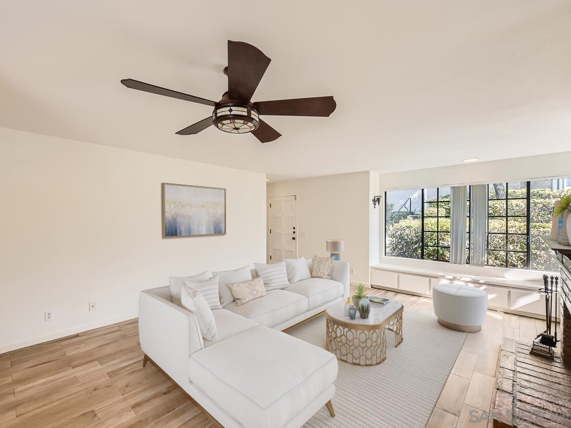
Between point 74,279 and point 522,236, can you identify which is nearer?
point 74,279

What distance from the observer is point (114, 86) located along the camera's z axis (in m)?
1.95

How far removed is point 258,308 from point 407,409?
63.3 inches

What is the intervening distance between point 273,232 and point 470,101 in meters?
5.89

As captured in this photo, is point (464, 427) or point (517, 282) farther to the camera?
point (517, 282)

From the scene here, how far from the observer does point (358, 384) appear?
2.45m

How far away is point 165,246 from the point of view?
429 cm

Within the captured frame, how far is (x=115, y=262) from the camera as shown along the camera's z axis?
3713 millimetres

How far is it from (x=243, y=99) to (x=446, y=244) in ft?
17.4

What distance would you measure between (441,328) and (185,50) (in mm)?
4278

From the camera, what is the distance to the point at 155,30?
54.3 inches

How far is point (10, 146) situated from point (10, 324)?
6.62 feet

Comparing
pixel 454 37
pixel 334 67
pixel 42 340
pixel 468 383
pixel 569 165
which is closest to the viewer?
pixel 454 37

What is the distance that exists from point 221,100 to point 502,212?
5332 mm

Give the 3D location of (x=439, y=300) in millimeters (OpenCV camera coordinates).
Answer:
(2122, 1205, 3770)

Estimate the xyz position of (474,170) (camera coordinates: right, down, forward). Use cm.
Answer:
(345, -79, 499)

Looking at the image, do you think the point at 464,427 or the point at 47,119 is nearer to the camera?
the point at 464,427

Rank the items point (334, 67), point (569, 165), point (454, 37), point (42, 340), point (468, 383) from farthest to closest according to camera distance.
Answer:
point (569, 165) → point (42, 340) → point (468, 383) → point (334, 67) → point (454, 37)

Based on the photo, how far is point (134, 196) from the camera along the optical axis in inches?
155

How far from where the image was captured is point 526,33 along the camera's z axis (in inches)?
58.2

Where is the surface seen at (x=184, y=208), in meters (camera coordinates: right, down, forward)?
(-1.76, -0.10, 4.53)

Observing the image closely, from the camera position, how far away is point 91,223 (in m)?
3.50

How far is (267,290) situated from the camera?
12.1 ft
